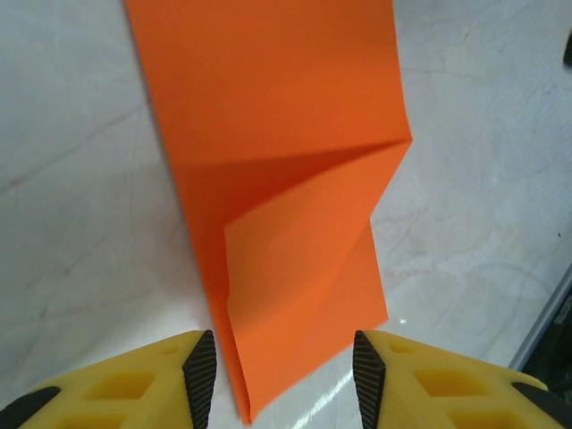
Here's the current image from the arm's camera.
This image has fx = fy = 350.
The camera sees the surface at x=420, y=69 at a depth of eight inches.
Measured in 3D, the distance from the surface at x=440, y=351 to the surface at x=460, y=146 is eight inches.
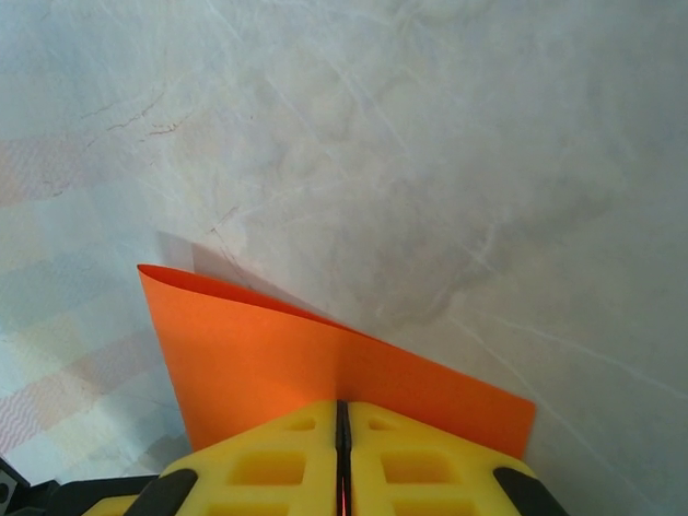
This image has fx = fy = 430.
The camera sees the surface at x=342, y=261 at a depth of three inches.
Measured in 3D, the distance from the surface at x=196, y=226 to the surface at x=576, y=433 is three inches.
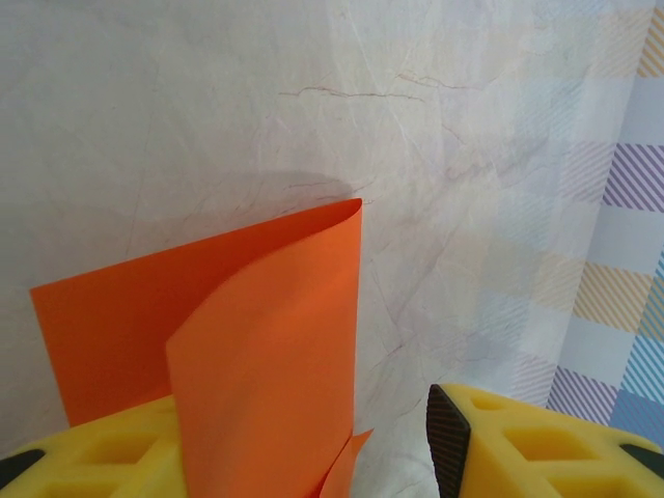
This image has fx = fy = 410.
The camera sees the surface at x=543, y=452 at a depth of three inches.
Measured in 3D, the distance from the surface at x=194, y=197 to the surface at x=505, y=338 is twelve inches.
